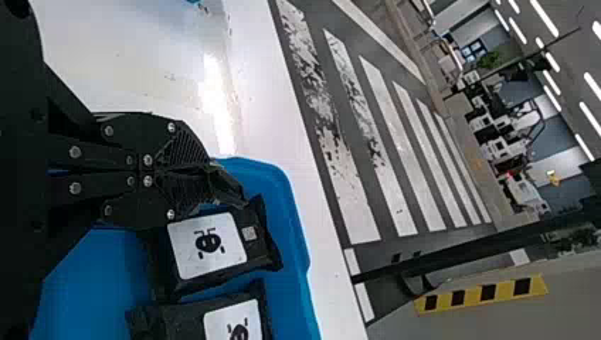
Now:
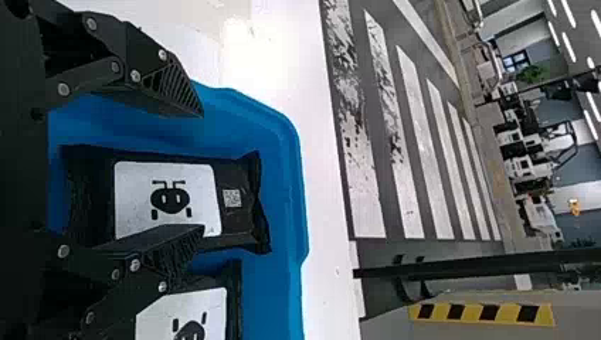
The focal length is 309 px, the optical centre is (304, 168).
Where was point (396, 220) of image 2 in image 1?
[387, 221]
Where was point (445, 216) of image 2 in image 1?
[434, 208]
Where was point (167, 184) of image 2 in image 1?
[204, 232]
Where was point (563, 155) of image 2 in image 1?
[533, 130]
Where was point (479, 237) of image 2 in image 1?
[470, 222]
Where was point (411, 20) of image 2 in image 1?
[369, 30]
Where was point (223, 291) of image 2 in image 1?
[254, 301]
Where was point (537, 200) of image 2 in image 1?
[518, 177]
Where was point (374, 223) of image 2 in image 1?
[367, 227]
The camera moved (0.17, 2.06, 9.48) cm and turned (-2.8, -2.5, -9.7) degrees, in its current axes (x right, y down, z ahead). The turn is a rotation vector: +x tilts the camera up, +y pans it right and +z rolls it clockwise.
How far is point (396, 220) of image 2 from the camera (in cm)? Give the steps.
Same point in image 1: (387, 221)
Lens distortion: small
With the camera's turn undone = (387, 221) rotated by (2.8, 2.5, 9.7) degrees = (392, 221)
Disparity in x = 392 − 396 = -4 px, too small to triangulate
Depth ≈ 233.3 cm
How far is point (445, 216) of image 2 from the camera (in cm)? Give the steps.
Same point in image 1: (434, 208)
Lens distortion: small
With the camera's turn undone = (434, 208) rotated by (2.8, 2.5, 9.7) degrees = (442, 216)
Disparity in x = 442 − 445 = -3 px, too small to triangulate
Depth ≈ 329.3 cm
